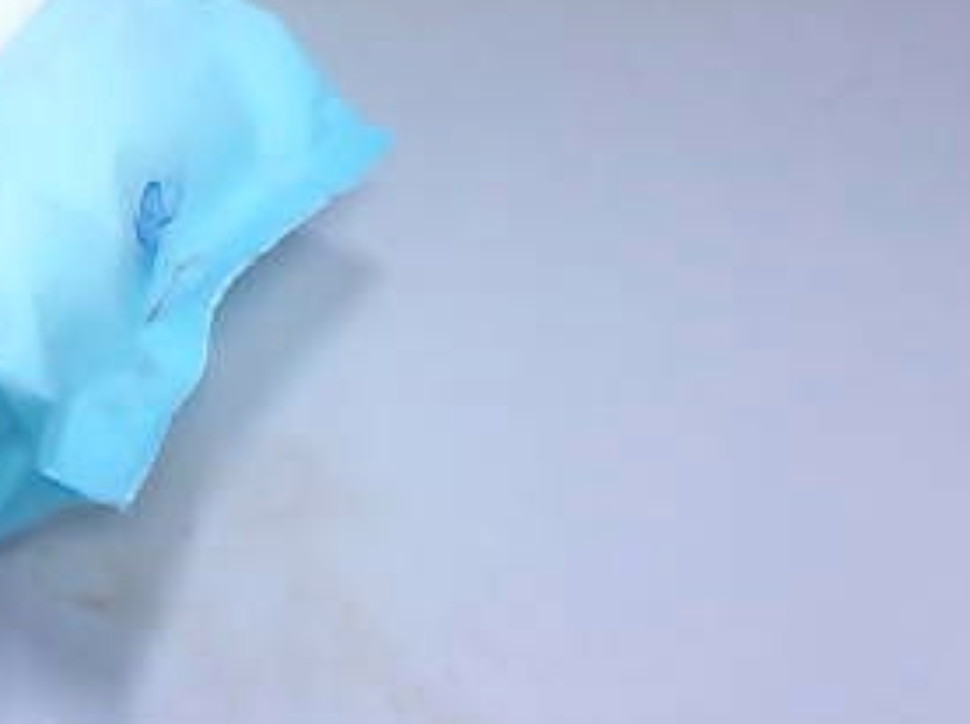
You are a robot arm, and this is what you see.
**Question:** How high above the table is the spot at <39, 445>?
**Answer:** 0.03 metres.

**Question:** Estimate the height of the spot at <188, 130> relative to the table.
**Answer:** 0.04 metres.

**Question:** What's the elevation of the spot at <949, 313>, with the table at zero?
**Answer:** 0.00 metres.

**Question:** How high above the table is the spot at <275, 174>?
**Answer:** 0.03 metres.

